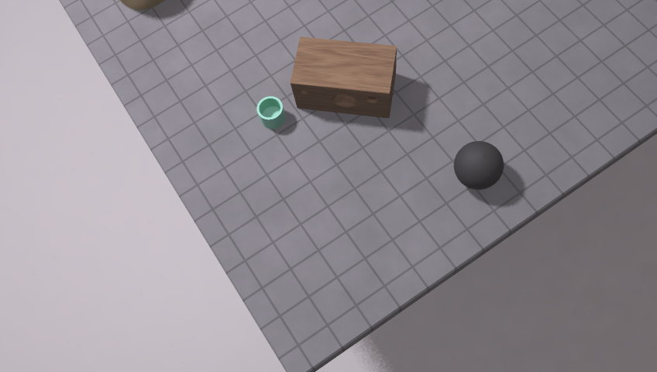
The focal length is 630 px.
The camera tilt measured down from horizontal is 68°.
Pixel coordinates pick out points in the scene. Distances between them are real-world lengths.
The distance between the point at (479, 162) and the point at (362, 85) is 153 mm.
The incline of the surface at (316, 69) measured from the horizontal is 0°.
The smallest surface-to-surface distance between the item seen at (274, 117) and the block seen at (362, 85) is 16 mm.
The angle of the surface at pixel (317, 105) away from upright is 0°.
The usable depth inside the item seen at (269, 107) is 20 mm.
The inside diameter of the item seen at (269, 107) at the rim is 25 mm.
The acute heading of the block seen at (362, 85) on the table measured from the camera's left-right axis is 10°.
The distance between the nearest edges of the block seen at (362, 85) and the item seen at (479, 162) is 94 mm.
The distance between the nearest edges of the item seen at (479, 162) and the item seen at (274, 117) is 206 mm.
